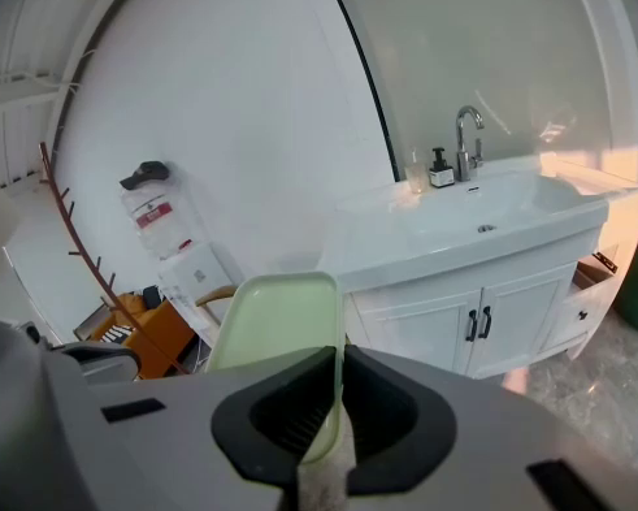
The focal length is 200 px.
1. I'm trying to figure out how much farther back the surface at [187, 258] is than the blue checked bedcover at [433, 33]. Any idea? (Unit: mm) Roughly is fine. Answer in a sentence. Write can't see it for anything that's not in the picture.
can't see it
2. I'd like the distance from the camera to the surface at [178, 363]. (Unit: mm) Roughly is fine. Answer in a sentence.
The picture puts the surface at [178, 363] at a depth of 1298 millimetres.
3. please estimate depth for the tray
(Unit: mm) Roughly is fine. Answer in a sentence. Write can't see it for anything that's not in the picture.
The tray appears at a camera distance of 138 millimetres.
